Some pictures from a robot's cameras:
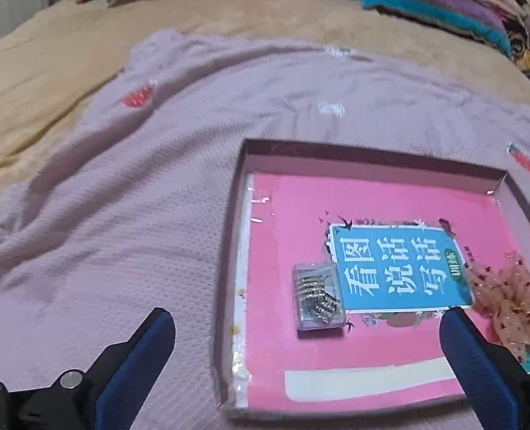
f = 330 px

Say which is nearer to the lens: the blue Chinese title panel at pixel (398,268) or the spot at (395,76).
Of the two, the blue Chinese title panel at pixel (398,268) and the spot at (395,76), the one nearest the camera is the blue Chinese title panel at pixel (398,268).
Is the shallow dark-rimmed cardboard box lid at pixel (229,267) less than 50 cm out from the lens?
yep
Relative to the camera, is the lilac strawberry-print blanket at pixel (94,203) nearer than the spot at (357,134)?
yep
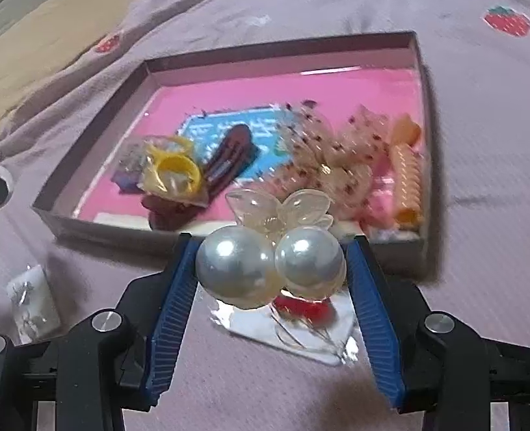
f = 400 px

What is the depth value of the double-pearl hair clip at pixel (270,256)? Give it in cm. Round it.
The distance from the camera to the double-pearl hair clip at pixel (270,256) is 11 cm.
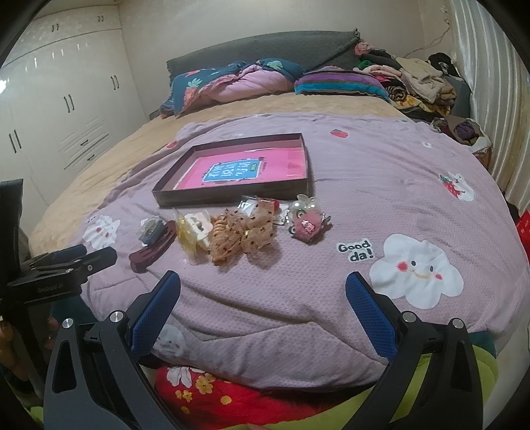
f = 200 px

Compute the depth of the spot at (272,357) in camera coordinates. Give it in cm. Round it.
From the viewpoint of this photo, the spot at (272,357) is 20 cm away.
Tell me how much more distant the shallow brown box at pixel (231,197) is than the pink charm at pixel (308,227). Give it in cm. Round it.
From the viewpoint, the shallow brown box at pixel (231,197) is farther than the pink charm at pixel (308,227) by approximately 9 cm.
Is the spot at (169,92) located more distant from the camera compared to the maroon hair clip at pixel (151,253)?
yep
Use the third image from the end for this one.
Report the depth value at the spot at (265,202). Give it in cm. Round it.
In camera coordinates, the spot at (265,202) has a depth of 29 cm.
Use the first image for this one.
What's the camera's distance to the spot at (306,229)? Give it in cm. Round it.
The distance between the lens and the spot at (306,229) is 27 cm.
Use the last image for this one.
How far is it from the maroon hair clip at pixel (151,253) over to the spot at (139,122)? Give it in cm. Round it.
distance from the maroon hair clip at pixel (151,253) to the spot at (139,122) is roughly 295 cm
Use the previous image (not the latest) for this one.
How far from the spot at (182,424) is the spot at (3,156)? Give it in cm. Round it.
The direct distance between the spot at (3,156) and the spot at (182,424) works out to 43 cm.
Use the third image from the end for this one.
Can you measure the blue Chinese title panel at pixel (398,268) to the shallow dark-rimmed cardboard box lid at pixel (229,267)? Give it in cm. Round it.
The distance separating the blue Chinese title panel at pixel (398,268) and the shallow dark-rimmed cardboard box lid at pixel (229,267) is roughly 13 cm.
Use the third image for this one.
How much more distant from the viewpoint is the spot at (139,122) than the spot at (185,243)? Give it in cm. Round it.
How much farther the spot at (139,122) is than the spot at (185,243) from the camera: 203 cm.
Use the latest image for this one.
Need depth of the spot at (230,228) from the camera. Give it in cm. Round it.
The estimated depth of the spot at (230,228) from the camera is 28 cm.
